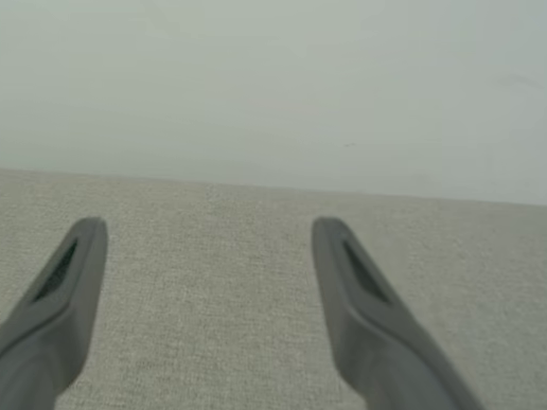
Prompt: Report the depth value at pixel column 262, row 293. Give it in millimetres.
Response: 332 mm.

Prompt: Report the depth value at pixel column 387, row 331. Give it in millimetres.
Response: 80 mm.

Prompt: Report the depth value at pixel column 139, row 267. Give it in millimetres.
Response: 343 mm.

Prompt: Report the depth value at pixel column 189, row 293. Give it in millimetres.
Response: 325 mm.

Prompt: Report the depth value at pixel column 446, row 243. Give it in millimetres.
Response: 414 mm.

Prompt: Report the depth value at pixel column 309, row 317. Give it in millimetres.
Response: 320 mm.

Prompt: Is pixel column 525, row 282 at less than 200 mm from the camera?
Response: No.

